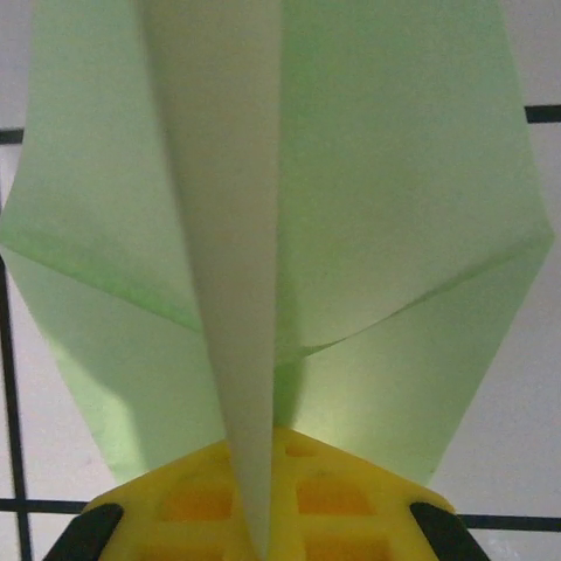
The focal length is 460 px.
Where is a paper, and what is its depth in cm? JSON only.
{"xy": [331, 309], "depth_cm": 11.4}
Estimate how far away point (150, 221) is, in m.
0.112
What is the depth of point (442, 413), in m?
0.114
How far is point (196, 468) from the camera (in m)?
0.075
